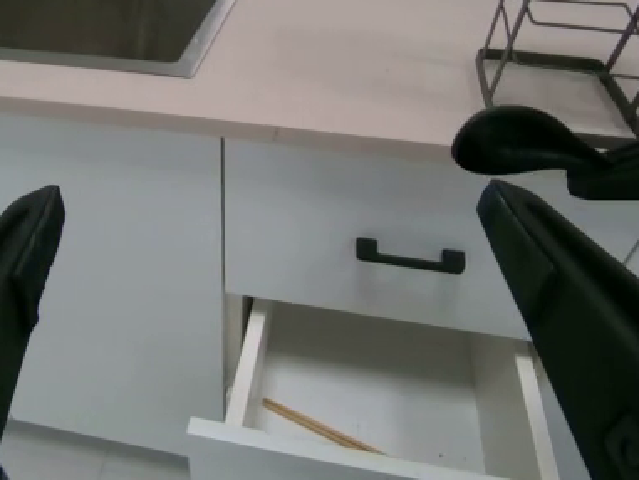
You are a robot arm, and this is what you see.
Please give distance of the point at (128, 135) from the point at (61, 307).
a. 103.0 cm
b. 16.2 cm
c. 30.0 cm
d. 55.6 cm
c
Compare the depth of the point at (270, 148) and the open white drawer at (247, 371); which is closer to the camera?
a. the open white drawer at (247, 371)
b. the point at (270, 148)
b
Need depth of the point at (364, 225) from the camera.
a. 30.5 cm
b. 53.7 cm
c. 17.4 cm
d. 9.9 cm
b
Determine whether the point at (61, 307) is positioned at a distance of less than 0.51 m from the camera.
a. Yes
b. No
b
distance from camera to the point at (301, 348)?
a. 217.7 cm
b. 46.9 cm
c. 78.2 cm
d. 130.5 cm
c
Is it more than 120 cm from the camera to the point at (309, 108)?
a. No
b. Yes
a
